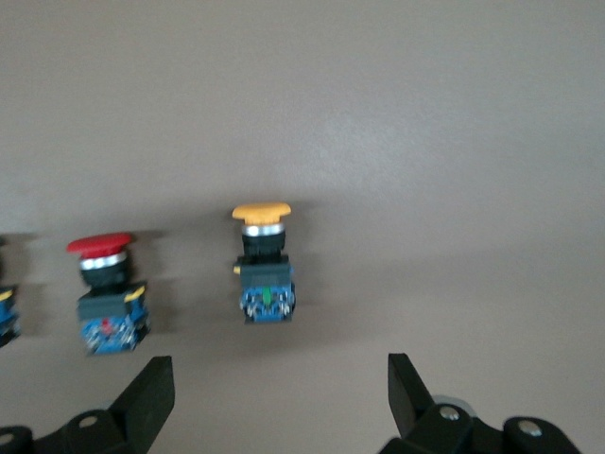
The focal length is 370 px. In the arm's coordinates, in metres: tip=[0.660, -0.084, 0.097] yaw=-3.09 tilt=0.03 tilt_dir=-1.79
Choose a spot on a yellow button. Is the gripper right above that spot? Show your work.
Yellow button: pixel (265, 270)
Spot straight below the gripper: (286, 305)
Offset right in the image ≈ -0.014 m
Offset up in the image ≈ 0.025 m
Image right, in the arm's axes = (cos(yaw), sin(yaw)) = (cos(-3.09), sin(-3.09)) = (-0.999, -0.052)
Image up, in the arm's axes = (-sin(yaw), cos(yaw)) = (0.052, -0.999)
Move = offset right × image right + offset up × image up = -0.014 × (-0.999, -0.052) + 0.025 × (0.052, -0.999) = (0.015, -0.024) m
Goal = tip + move = (0.660, -0.084) + (0.015, -0.024) = (0.675, -0.108) m
Distance to move = √(0.015² + (-0.024)²) = 0.028 m
Lined up (within 0.02 m)? 0.028 ≥ 0.02, so no
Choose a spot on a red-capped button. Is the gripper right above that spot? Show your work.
Red-capped button: pixel (106, 293)
Spot straight below the gripper: (286, 305)
Offset right in the image ≈ -0.124 m
Offset up in the image ≈ 0.009 m
Image right, in the arm's axes = (cos(yaw), sin(yaw)) = (cos(-3.09), sin(-3.09)) = (-0.999, -0.052)
Image up, in the arm's axes = (-sin(yaw), cos(yaw)) = (0.052, -0.999)
Move = offset right × image right + offset up × image up = -0.124 × (-0.999, -0.052) + 0.009 × (0.052, -0.999) = (0.124, -0.003) m
Goal = tip + move = (0.660, -0.084) + (0.124, -0.003) = (0.784, -0.087) m
Distance to move = √(0.124² + (-0.003)²) = 0.124 m
Lined up (within 0.02 m)? 0.124 ≥ 0.02, so no
